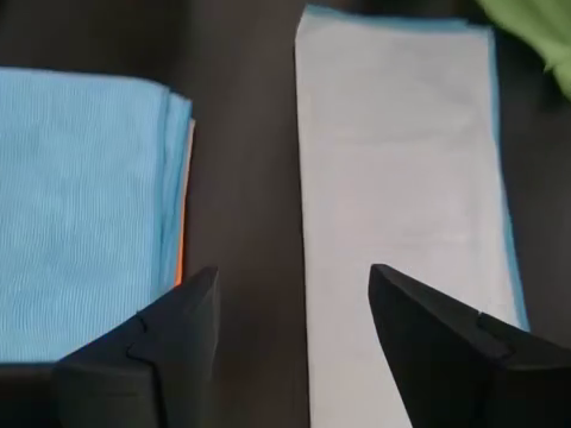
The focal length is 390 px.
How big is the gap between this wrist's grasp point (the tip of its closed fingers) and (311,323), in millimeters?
189

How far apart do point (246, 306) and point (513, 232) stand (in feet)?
0.753

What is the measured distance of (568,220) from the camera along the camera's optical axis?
341 millimetres

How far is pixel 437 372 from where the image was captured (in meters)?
0.075

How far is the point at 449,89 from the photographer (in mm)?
355

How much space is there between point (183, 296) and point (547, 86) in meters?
0.417

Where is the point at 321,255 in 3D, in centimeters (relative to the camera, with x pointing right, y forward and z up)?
(2.7, 30.2, -3.2)

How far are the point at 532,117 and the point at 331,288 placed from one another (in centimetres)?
24.7

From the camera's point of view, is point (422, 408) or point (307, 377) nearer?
point (422, 408)

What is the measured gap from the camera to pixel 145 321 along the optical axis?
6.9cm

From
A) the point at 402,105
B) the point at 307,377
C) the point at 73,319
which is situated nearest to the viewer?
the point at 73,319

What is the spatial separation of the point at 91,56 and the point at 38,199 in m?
0.141

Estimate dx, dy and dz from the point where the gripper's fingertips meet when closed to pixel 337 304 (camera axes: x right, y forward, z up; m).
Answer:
(0.035, 0.185, -0.049)

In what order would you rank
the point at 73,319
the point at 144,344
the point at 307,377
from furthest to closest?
the point at 307,377 > the point at 73,319 > the point at 144,344

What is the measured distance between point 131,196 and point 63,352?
0.351ft

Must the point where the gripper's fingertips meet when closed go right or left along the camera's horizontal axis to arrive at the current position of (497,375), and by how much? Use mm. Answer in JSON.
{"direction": "right", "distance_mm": 28}

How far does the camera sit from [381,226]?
0.314 m

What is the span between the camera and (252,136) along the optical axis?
0.317 meters

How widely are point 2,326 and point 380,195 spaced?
281mm

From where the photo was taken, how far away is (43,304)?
0.759 ft

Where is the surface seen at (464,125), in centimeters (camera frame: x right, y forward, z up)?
(15.7, 34.8, 7.8)

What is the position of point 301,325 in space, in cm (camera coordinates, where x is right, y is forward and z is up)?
(1.1, 28.8, -8.3)

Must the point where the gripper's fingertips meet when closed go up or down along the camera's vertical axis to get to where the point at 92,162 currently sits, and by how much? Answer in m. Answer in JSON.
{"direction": "up", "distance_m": 0.056}

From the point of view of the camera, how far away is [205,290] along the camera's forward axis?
0.282ft

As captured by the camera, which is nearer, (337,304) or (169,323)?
(169,323)

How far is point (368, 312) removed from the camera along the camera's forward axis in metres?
0.296
